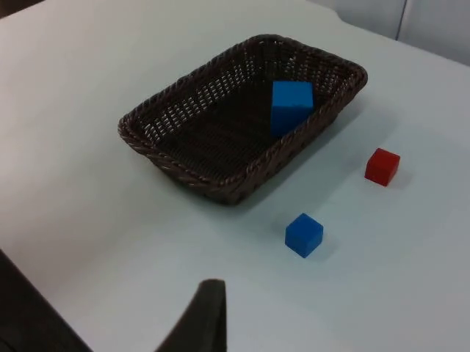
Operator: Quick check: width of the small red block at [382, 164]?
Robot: 3.3 centimetres.
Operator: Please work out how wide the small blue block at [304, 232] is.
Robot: 3.6 centimetres.
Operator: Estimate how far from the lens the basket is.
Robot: 60.6 centimetres.
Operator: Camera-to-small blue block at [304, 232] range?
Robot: 46.3 centimetres.
